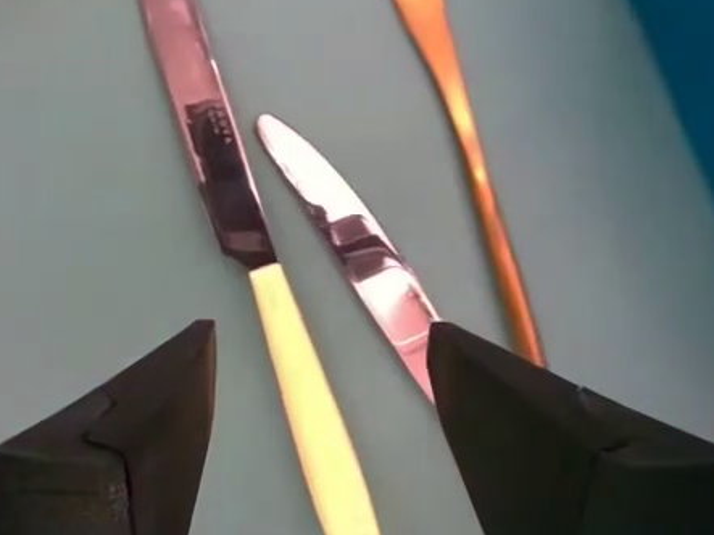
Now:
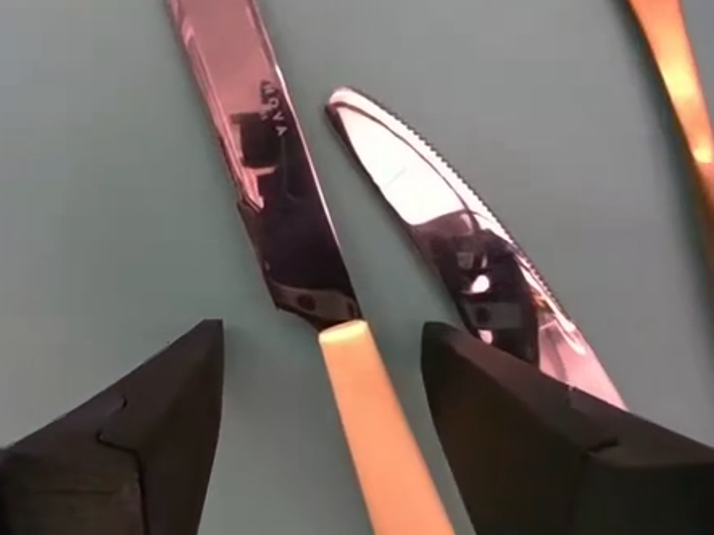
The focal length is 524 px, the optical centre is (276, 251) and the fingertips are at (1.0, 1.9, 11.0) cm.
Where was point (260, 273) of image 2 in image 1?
[212, 229]
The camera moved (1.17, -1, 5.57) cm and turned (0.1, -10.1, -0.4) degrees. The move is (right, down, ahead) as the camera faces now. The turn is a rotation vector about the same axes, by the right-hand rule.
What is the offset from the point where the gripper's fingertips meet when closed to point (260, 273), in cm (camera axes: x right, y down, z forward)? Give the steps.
In image 1: (212, 229)
Lens distortion: small
Corrected for the turn = (212, 229) rotated by (-0.1, 10.1, 0.4) degrees = (305, 230)
Parallax in x = 305 - 260 = 45 px
Pixels from centre = 305 - 276 = 29 px
Depth = (focal length * move right - pixels from centre * move ahead) / parallax = (524 * 1.17 - 29 * 5.57) / 45 = (613.08 - 161.53) / 45 = 451.55 / 45 = 10.0 cm
Right of the camera = (x - centre x) * depth / focal length = (260 - 276) * 10.0 / 524 = -0.3 cm
Down from the camera = (y - centre y) * depth / focal length = (273 - 251) * 10.0 / 524 = 0.4 cm
Offset = (right, down, depth) - fingertips = (-0.3, 0.4, 10.0) - (1.0, 1.9, 11.0) = (-1.3, -1.5, -1.0) cm
Between the fingers? maybe
